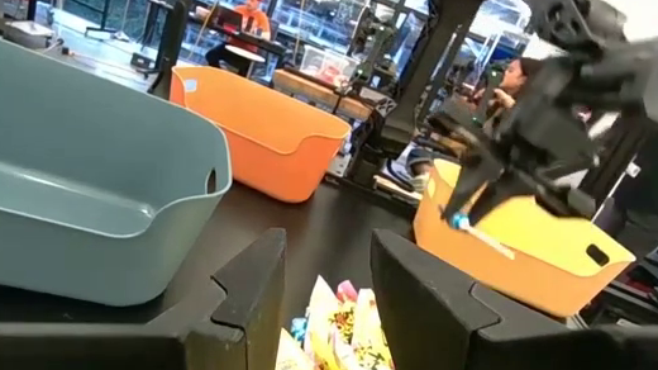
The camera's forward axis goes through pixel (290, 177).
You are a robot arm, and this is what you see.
1. Compute the offset of the yellow packet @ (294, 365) from the fingertips (where they meet when closed) in the camera frame, x right, y down, z forward, in centimetres.
(-0.8, 11.9, 19.3)
